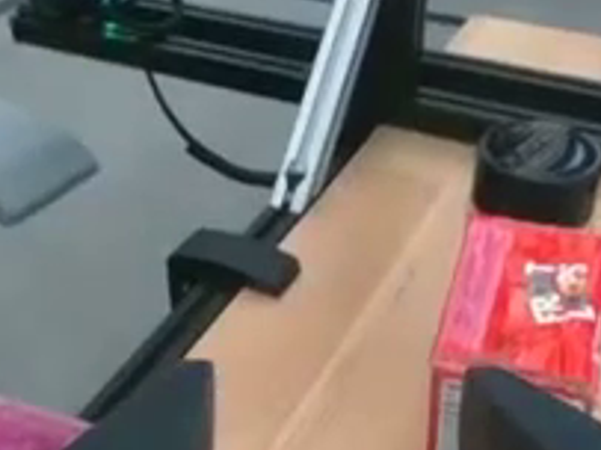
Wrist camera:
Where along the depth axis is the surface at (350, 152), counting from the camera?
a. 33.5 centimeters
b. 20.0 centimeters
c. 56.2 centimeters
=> c
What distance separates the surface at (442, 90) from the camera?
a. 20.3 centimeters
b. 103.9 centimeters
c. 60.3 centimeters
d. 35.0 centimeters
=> c
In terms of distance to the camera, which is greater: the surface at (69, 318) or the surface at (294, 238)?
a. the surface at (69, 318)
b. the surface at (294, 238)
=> a
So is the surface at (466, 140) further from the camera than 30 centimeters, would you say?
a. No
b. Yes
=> b
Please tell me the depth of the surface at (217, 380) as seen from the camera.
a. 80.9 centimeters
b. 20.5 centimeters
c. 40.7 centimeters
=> c
